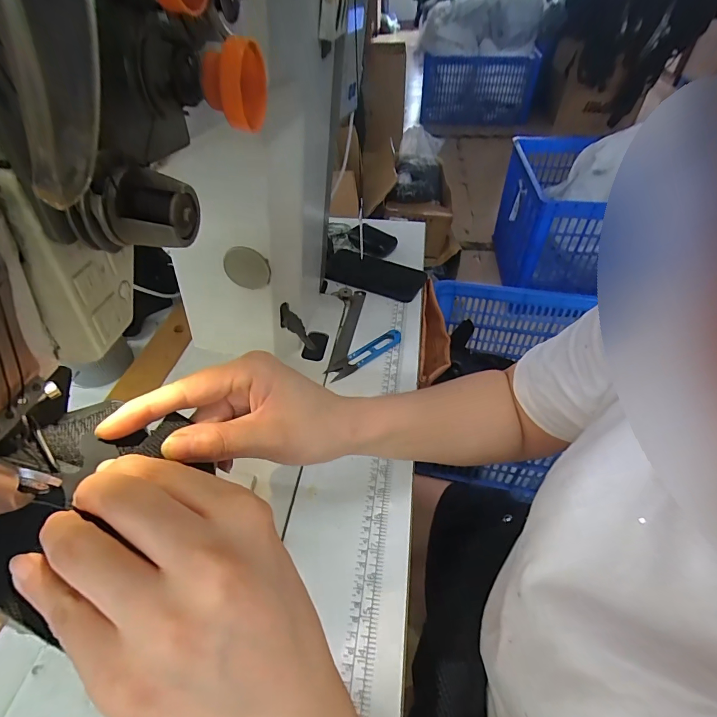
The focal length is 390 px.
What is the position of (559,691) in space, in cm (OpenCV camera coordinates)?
(10.2, 16.8, 19.6)

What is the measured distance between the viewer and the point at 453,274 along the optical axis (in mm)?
1749

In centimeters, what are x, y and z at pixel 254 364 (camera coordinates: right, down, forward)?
(-5.9, 0.3, 22.2)

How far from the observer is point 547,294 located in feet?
2.904

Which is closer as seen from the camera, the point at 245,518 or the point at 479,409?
the point at 245,518

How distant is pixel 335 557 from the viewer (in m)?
0.336

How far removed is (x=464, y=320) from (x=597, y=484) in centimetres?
77.5

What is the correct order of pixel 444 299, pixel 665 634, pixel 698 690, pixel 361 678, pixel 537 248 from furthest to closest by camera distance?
1. pixel 537 248
2. pixel 444 299
3. pixel 361 678
4. pixel 665 634
5. pixel 698 690

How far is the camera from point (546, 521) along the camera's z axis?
0.819 ft

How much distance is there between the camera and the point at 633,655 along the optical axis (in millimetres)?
172

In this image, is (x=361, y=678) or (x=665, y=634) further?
(x=361, y=678)

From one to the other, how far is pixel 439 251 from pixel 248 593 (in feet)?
5.413

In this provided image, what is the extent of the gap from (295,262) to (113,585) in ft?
1.072

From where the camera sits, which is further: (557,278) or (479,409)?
(557,278)

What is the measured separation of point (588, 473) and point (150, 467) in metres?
0.242

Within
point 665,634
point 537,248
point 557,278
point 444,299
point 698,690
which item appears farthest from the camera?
point 557,278

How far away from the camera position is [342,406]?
9.72 inches

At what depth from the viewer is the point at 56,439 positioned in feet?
0.623

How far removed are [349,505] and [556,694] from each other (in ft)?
0.670

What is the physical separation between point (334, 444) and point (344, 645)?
16.9cm

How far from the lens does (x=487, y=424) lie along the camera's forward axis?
354mm

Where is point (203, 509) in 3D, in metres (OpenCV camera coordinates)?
(-0.059, 0.058, 0.149)

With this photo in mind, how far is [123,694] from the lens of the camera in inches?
4.69
